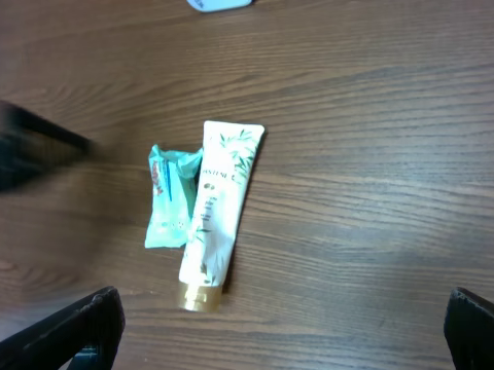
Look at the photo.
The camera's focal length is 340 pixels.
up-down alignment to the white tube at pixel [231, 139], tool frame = 42 mm down
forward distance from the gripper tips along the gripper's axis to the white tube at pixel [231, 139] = 299 mm
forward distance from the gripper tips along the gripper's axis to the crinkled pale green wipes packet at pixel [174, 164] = 292 mm
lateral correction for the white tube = 61 mm left
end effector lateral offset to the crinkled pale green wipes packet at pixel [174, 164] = 128 mm left
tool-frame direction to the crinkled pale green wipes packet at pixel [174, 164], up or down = down
